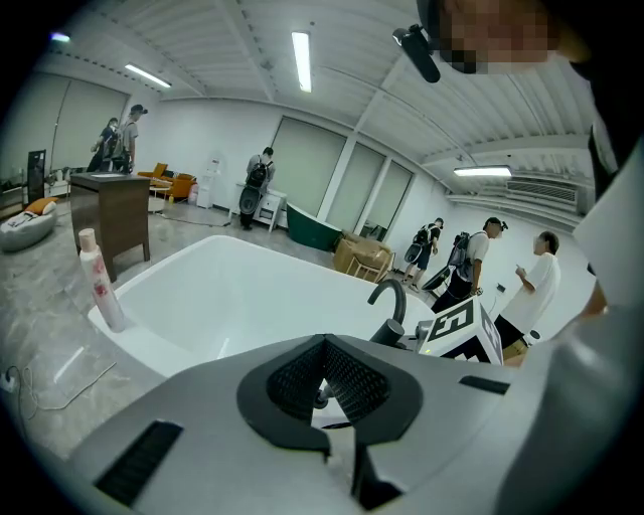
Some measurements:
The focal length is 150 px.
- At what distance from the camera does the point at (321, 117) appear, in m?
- Around 2.610m
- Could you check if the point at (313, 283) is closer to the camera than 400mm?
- No
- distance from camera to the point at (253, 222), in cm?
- Around 320.5cm
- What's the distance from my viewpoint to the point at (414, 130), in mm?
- Around 2027mm
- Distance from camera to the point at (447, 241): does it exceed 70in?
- Yes
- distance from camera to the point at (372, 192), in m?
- Around 3.288m
